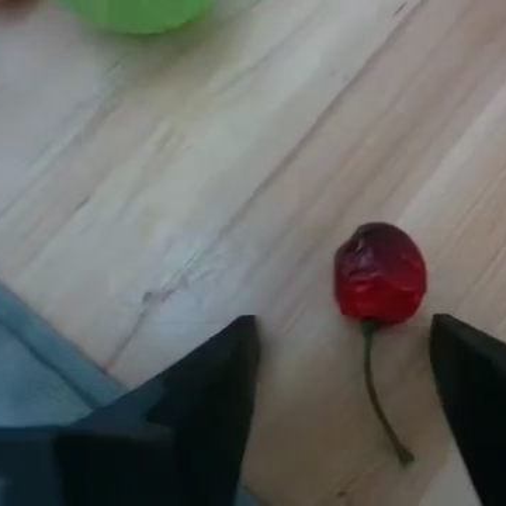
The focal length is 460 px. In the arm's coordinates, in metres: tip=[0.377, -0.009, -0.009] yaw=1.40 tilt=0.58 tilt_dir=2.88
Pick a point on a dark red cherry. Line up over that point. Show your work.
Dark red cherry: pixel (380, 274)
Going straight down, the gripper lands at: (340, 337)
Offset right in the image: about 0.007 m
Offset up in the image: about 0.012 m
Image right, in the arm's axes = (cos(yaw), sin(yaw)) = (cos(1.40), sin(1.40)) = (0.170, 0.985)
Image up, in the arm's axes = (-sin(yaw), cos(yaw)) = (-0.985, 0.170)
Move = offset right * image right + offset up * image up = 0.007 * (0.170, 0.985) + 0.012 * (-0.985, 0.170) = (-0.011, 0.009) m
Target = tip + move = (0.377, -0.009) + (-0.011, 0.009) = (0.366, 0.000) m
Length of the move = sqrt((-0.011)^2 + 0.009^2) = 0.014 m
Already lined up (within 0.02 m)? 0.014 < 0.02, so yes
